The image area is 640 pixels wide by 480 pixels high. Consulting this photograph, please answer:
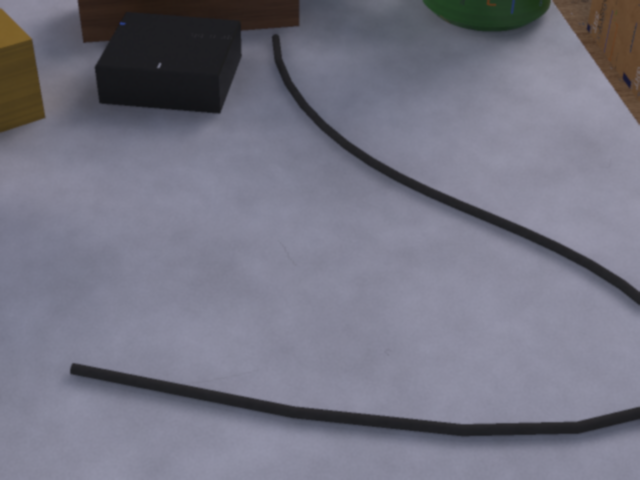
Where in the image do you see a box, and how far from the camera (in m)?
(169,62), 0.521 m

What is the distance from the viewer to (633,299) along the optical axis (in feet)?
1.393

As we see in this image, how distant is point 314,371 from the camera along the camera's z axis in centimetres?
39.4

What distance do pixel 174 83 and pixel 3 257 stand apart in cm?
12.7

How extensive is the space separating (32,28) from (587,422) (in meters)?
0.375

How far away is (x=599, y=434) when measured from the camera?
1.225ft

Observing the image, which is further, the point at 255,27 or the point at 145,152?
the point at 255,27

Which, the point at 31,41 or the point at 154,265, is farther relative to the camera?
the point at 31,41

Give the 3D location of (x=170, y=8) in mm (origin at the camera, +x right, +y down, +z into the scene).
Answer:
(-79, -123, 576)

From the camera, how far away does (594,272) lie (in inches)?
17.20

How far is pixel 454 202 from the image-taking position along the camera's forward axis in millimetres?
468

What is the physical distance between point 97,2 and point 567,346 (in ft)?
1.015

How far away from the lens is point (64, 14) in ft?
1.978

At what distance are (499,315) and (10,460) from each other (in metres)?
0.187

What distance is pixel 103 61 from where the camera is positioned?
0.521m

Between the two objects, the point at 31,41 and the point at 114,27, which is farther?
the point at 114,27

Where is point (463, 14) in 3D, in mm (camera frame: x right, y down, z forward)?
(78, -122, 587)

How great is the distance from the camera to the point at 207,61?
0.522 meters
